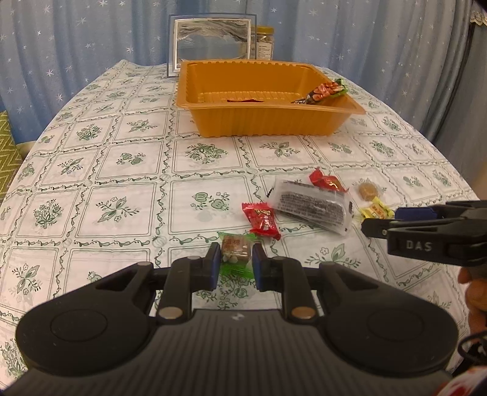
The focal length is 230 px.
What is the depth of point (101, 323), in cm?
4.8
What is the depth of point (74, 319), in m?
0.046
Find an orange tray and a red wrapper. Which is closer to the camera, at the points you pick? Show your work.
Orange tray: pixel (207, 83), depth ≈ 40.5 cm
Red wrapper: pixel (259, 215), depth ≈ 20.2 cm
Compare the depths: 20.2 < 40.5
Closer: red wrapper
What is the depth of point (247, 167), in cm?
27.2
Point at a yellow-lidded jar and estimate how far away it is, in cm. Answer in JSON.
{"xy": [264, 33], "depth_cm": 50.0}
